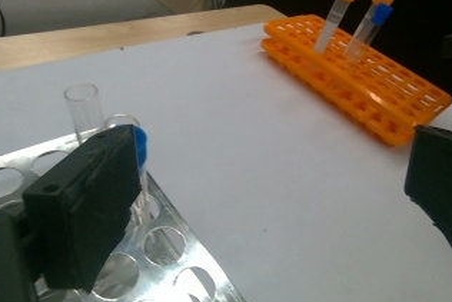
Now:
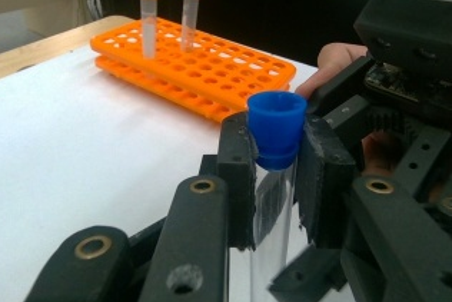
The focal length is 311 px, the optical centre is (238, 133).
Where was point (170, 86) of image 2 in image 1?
[327, 83]
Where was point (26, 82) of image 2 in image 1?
[202, 45]
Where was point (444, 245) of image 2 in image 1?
on the gripper
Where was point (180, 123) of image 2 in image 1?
[331, 119]
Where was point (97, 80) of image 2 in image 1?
[258, 59]
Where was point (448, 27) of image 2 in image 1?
out of view
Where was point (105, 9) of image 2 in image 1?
out of view
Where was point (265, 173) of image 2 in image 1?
out of view
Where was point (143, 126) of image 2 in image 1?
[299, 111]
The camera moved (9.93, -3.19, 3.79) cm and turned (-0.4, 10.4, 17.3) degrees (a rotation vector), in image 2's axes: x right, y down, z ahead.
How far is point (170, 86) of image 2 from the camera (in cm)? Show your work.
In image 1: (327, 83)
Lens distortion: small
Corrected for the turn = (327, 83) rotated by (0.4, -10.4, -17.3) degrees = (251, 67)
Shift in x = 251 - 170 = 81 px
Pixels from centre = 251 - 238 = 13 px
Depth = (focal length * move right - pixels from centre * move ahead) / shift = (311 * 9.93 - 13 * 3.79) / 81 = (3088.23 - 49.27) / 81 = 3038.96 / 81 = 37.5 cm
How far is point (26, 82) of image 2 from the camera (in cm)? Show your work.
In image 1: (202, 45)
Lens distortion: small
Corrected for the turn = (202, 45) rotated by (0.4, -10.4, -17.3) degrees = (117, 63)
Shift in x = 117 - 26 = 91 px
Pixels from centre = 117 - 238 = -121 px
Depth = (focal length * move right - pixels from centre * move ahead) / shift = (311 * 9.93 - (-121) * 3.79) / 91 = (3088.23 - (-458.59)) / 91 = 3546.82 / 91 = 39.0 cm
